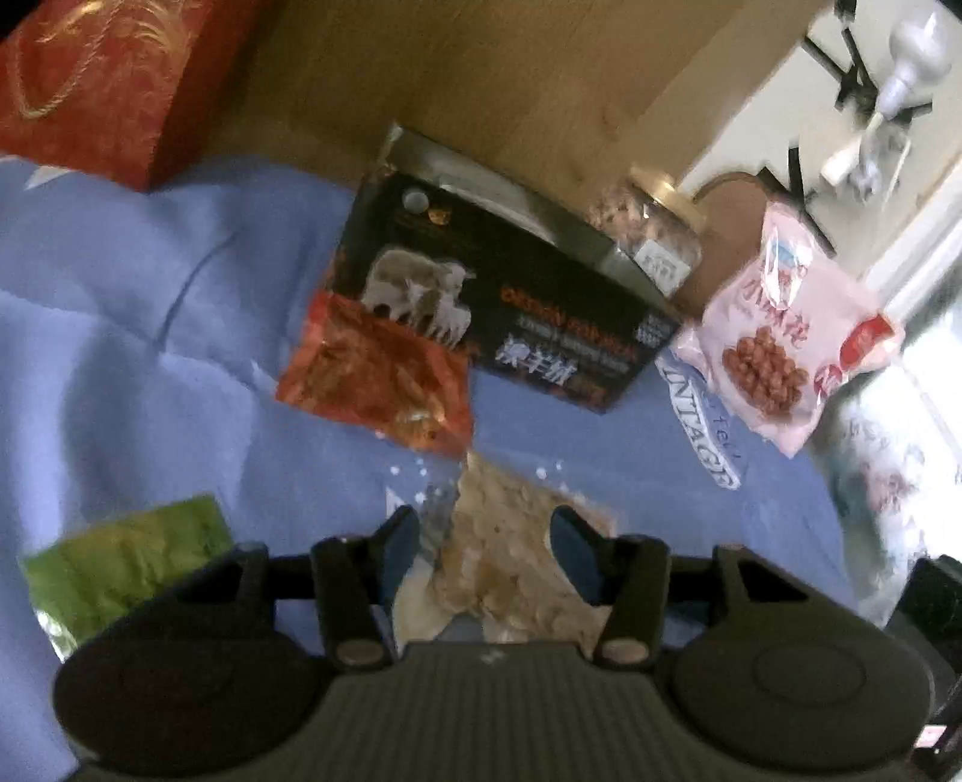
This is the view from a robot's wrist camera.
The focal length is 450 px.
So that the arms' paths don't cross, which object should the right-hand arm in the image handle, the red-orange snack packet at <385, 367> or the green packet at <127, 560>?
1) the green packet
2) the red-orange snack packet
2
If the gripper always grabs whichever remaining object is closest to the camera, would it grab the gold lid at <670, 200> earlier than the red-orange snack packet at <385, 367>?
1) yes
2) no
2
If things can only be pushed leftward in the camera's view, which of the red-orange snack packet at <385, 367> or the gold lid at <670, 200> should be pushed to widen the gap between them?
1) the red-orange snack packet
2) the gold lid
1
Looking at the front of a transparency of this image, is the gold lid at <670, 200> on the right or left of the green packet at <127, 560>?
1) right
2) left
1
